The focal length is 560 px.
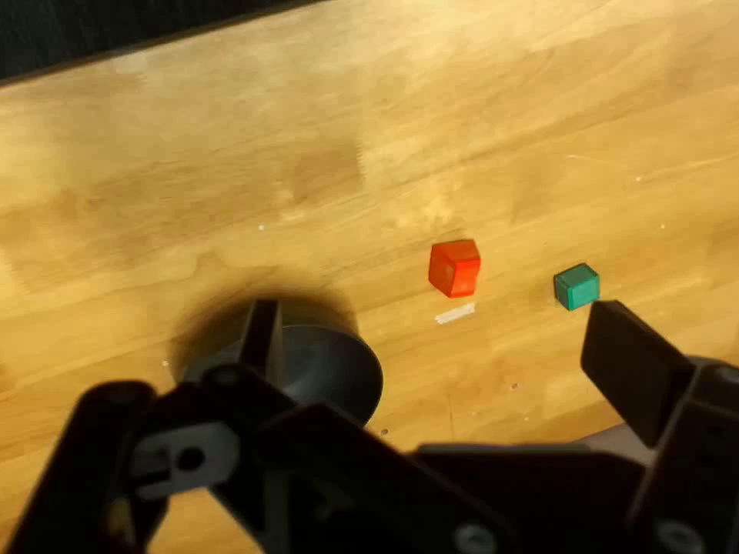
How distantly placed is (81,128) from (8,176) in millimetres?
59

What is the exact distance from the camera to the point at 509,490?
89mm

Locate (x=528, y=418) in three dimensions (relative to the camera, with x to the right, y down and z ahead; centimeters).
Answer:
(18.9, 16.9, 69.0)

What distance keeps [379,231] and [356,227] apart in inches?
0.86

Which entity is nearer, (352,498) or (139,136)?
(352,498)

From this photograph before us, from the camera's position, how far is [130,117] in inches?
14.34

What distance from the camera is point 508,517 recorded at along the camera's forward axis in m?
0.083

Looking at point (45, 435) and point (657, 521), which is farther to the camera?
point (45, 435)

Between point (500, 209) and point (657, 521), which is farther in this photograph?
point (500, 209)

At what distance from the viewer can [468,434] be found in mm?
672

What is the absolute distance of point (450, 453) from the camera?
95 mm

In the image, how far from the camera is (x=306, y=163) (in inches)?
16.56

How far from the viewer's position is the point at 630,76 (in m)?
0.467

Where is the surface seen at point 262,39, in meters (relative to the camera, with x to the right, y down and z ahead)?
(-0.070, -0.155, 0.365)

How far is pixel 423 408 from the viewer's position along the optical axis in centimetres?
62.0

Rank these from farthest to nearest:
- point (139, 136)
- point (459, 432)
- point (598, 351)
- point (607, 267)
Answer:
point (459, 432) > point (607, 267) > point (139, 136) > point (598, 351)

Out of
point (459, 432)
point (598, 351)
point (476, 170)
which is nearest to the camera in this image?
point (598, 351)

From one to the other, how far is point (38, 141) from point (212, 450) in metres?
0.326

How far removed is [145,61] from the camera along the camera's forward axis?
13.78 inches

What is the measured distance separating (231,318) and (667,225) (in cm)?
43.1

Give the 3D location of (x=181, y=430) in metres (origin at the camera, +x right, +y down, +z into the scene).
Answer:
(-0.037, 0.030, 0.108)

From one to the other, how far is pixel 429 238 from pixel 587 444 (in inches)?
16.70

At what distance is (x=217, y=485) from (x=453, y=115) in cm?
37.6
